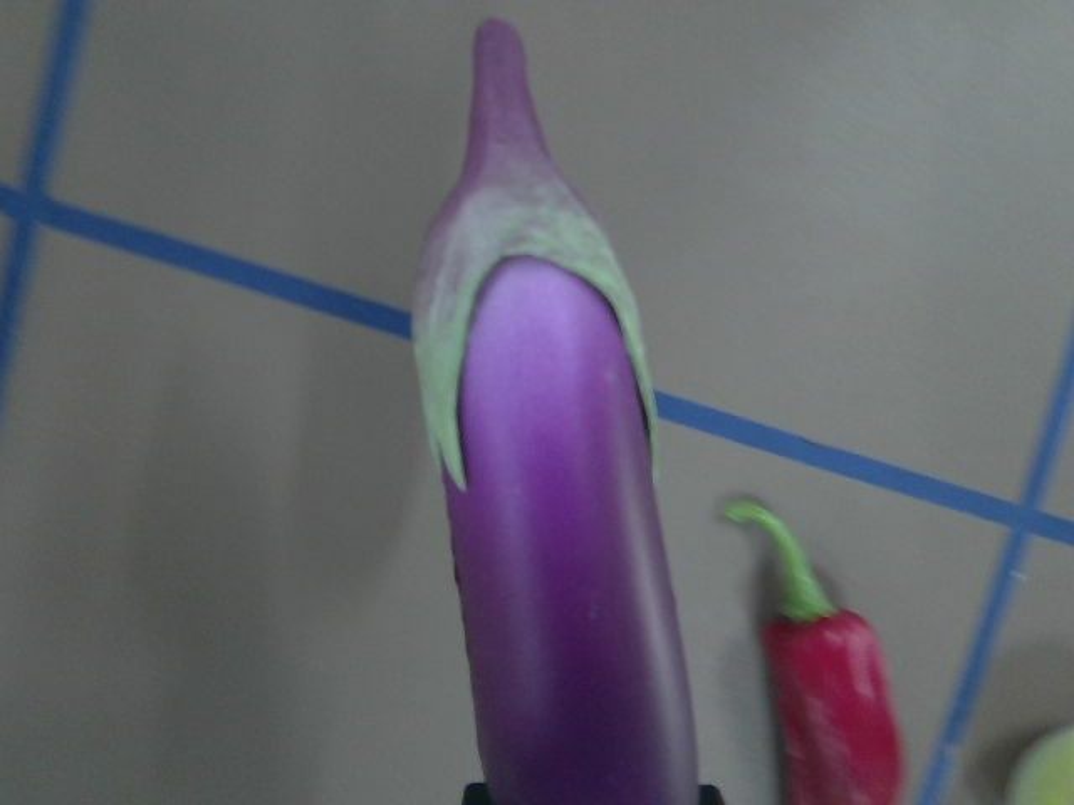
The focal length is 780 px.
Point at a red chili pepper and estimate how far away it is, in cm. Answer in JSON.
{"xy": [826, 658], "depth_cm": 28.8}
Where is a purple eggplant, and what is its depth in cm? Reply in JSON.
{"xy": [527, 334], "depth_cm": 12.4}
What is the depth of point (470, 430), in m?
0.12
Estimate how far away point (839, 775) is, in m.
0.29
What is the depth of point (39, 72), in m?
0.27
